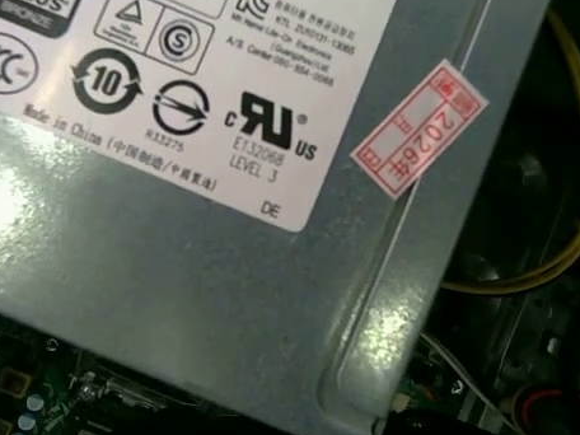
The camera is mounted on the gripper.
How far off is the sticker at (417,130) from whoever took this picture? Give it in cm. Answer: around 5.4 cm
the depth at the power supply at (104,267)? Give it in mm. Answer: around 52 mm
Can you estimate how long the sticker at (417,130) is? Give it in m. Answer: around 0.015 m
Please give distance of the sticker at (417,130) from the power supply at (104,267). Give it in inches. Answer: around 1.4 in
